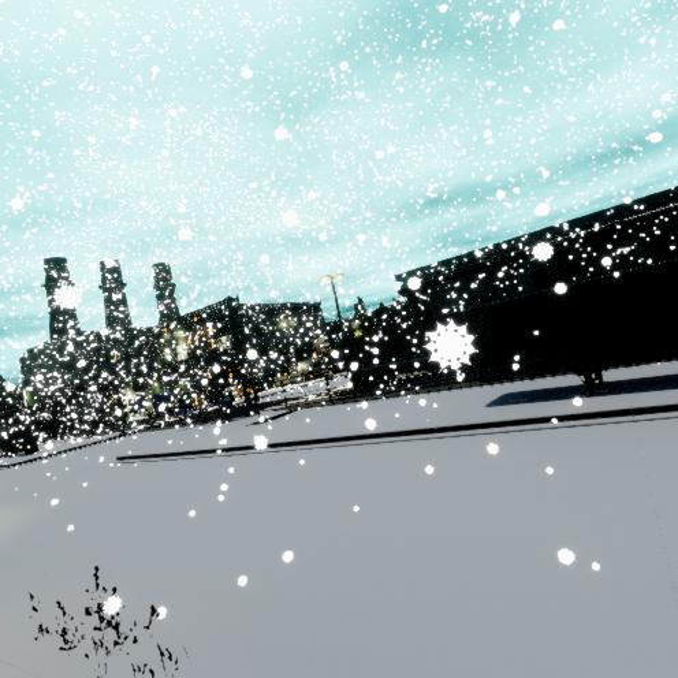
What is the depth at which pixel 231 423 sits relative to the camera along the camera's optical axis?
30.3 meters

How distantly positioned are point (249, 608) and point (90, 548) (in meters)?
6.26

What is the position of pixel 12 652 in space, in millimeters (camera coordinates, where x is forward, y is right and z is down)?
(6433, -4528, 4331)

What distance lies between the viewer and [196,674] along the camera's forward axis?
17.2 feet

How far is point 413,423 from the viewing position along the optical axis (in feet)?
52.9

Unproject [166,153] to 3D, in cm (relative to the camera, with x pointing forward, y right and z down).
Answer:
(1051, -428, -460)

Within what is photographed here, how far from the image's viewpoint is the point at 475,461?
35.8 ft

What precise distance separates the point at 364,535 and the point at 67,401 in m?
70.4

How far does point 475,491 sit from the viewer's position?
895 cm

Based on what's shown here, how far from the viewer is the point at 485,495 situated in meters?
8.61

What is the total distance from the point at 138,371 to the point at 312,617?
7647cm

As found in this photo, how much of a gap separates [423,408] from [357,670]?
14774 millimetres

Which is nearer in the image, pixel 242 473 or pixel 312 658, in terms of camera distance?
pixel 312 658

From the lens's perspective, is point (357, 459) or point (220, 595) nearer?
point (220, 595)

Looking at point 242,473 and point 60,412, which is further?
point 60,412

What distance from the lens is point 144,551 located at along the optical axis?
9.62 meters

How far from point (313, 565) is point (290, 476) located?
242 inches

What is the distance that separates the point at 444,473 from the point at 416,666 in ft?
20.0

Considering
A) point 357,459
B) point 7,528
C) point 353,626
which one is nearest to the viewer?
point 353,626

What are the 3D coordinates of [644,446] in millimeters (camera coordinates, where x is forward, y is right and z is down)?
(9426, 6447, 2233)

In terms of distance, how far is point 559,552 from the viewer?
7.99ft

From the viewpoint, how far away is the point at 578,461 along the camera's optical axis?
9.36 metres

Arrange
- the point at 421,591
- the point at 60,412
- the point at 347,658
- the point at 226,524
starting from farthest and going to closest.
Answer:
the point at 60,412, the point at 226,524, the point at 421,591, the point at 347,658
